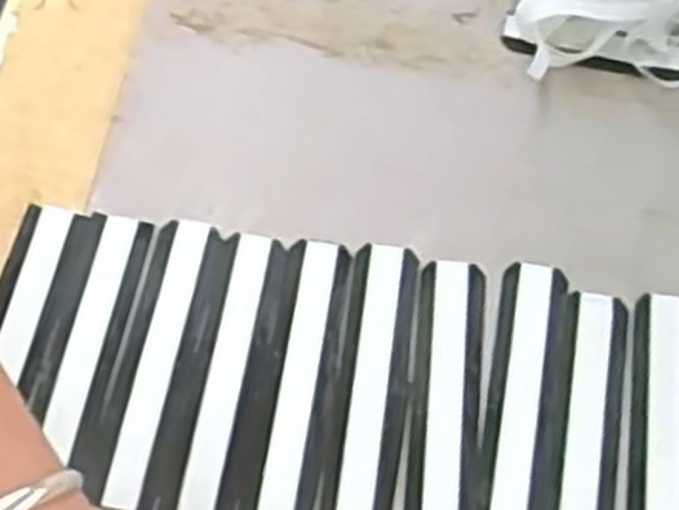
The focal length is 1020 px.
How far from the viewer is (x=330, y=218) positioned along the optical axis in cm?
49.9

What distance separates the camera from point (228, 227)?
0.499 metres

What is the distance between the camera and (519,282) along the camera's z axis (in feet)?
1.599

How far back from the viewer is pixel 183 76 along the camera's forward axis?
539 millimetres

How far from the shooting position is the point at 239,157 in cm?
51.5

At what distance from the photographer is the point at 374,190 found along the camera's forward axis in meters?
0.505

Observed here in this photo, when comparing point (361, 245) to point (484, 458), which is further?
point (361, 245)

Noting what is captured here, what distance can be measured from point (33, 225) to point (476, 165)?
0.220 metres

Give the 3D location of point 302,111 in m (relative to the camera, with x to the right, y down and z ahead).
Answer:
(-0.019, -0.074, 0.529)

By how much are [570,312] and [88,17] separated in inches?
11.76

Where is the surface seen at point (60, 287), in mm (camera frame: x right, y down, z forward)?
(-132, 15, 489)

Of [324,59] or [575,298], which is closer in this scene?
[575,298]

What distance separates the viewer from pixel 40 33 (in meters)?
0.554

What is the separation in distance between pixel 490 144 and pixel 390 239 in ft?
0.243

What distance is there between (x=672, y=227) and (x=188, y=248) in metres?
0.234

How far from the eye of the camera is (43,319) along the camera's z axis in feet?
1.582

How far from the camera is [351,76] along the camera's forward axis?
0.540m

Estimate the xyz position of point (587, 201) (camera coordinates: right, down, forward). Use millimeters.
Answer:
(122, -26, 500)

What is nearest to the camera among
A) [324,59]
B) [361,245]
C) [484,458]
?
[484,458]

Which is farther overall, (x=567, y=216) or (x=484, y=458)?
(x=567, y=216)

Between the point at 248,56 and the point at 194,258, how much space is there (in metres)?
0.120

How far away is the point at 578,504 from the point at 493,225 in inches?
5.41

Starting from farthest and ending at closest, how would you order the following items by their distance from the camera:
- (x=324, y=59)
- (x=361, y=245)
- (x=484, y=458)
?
1. (x=324, y=59)
2. (x=361, y=245)
3. (x=484, y=458)
